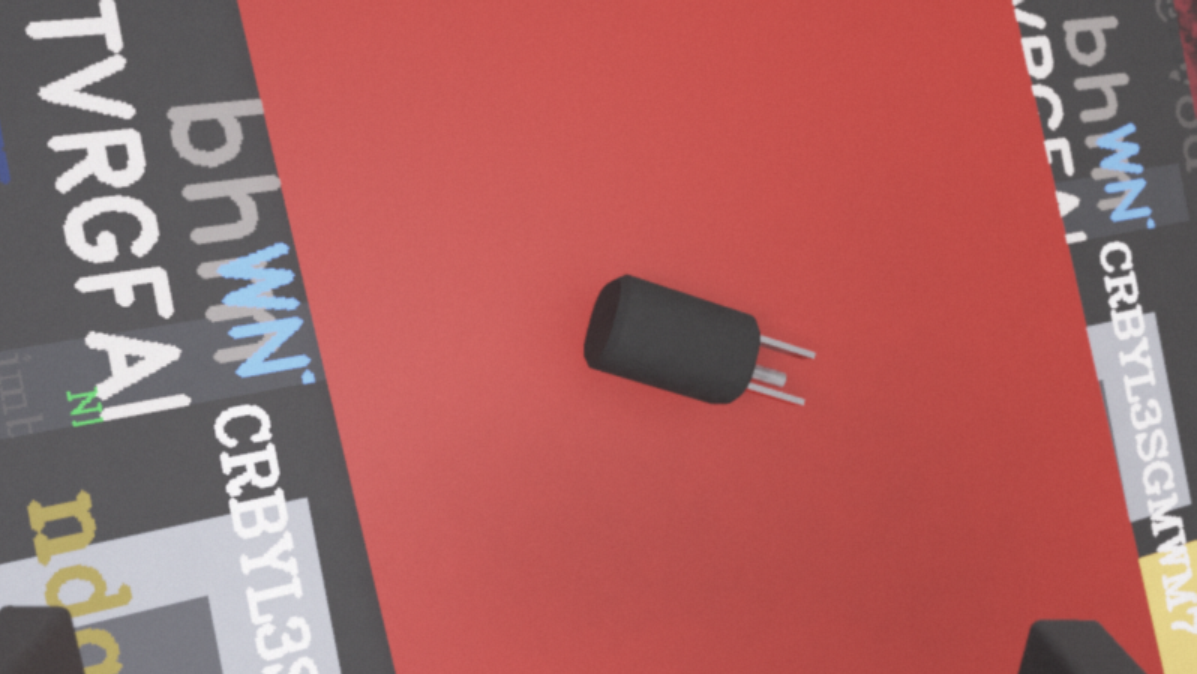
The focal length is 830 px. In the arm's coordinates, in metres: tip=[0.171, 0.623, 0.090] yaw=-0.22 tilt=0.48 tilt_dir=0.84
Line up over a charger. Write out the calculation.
Charger: pixel (681, 344)
Going straight down, the gripper lands at: (428, 509)
Error right in the image ≈ 0.058 m
Error up in the image ≈ 0.042 m
Image right, in the arm's axes = (cos(yaw), sin(yaw)) = (cos(-0.22), sin(-0.22)) = (0.976, -0.218)
Image up, in the arm's axes = (-sin(yaw), cos(yaw)) = (0.218, 0.976)
Move = error right * image right + error up * image up = 0.058 * (0.976, -0.218) + 0.042 * (0.218, 0.976) = (0.066, 0.028) m
New position = tip + move = (0.171, 0.623) + (0.066, 0.028) = (0.237, 0.651) m
Distance to move = sqrt(0.066^2 + 0.028^2) = 0.072 m
Lined up already (within 0.02 m)? 0.072 >= 0.02, so no
